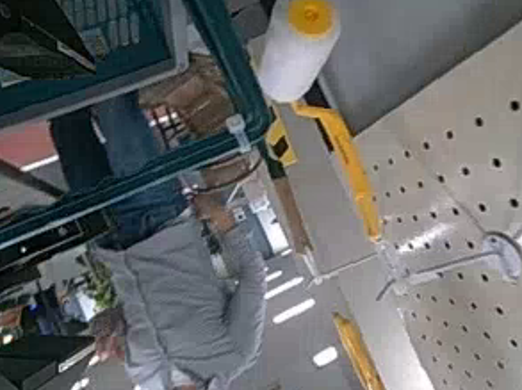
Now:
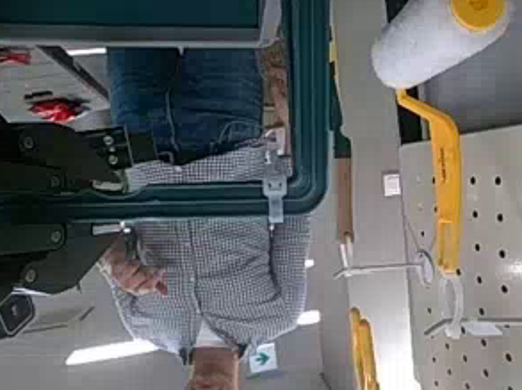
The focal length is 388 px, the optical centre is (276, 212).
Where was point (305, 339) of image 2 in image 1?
[329, 378]
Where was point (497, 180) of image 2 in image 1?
[407, 154]
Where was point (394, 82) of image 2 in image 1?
[284, 97]
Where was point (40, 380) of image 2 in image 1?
out of view
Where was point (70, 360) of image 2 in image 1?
out of view
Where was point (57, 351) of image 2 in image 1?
out of view
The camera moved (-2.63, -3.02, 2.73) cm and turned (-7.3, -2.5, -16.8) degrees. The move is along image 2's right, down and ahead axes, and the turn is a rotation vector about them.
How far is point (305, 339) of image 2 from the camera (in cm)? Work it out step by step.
Match in image 1: (329, 378)
Lens distortion: small
Without the rotation = (329, 378) rotated by (7.3, 2.5, 16.8) degrees = (302, 334)
Shift in y = 334 - 339 = -5 px, too small to triangulate
Depth ≈ 328.9 cm
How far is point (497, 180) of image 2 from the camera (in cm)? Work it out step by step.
Match in image 1: (407, 154)
Lens distortion: small
Without the rotation = (407, 154) rotated by (7.3, 2.5, 16.8) degrees = (448, 147)
Shift in x = 448 - 497 = -49 px
Pixels from centre = 448 - 276 = 172 px
Depth = (focal length · move right - pixels from centre · move ahead) / shift = (388 · (-2.63) - 172 · 2.73) / (-49) = (-1020.44 - 469.56) / (-49) = -1490 / (-49) = 30.4 cm
